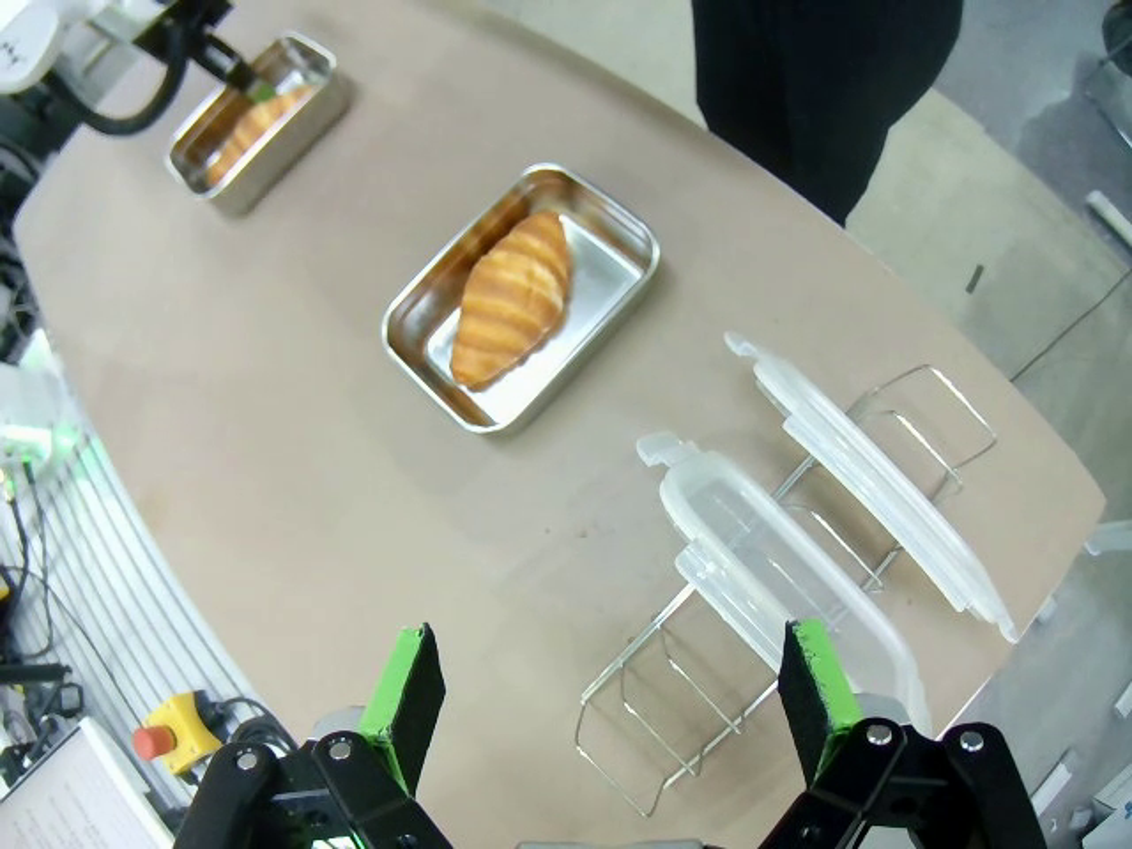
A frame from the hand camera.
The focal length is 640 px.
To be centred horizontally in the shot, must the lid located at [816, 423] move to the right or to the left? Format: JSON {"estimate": "left"}
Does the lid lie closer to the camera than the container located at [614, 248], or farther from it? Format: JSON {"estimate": "closer"}
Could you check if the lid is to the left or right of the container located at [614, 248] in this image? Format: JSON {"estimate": "right"}
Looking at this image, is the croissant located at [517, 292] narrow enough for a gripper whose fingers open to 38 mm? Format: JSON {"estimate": false}
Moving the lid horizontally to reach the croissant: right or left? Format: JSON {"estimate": "left"}
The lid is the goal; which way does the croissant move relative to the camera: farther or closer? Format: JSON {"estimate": "closer"}
